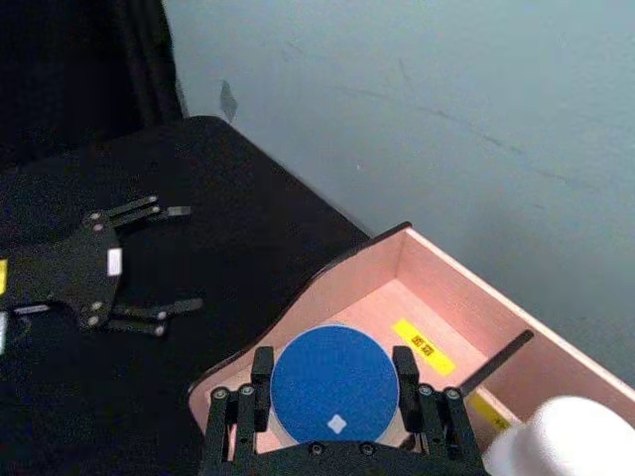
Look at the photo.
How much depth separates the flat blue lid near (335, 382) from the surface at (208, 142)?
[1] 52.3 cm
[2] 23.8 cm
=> 1
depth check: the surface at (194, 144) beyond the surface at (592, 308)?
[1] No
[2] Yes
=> 2
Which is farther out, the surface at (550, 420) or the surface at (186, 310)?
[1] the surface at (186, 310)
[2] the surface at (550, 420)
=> 1
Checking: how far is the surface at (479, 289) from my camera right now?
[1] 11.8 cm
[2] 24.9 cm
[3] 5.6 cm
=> 2
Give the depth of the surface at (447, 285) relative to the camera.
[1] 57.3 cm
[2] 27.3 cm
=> 2
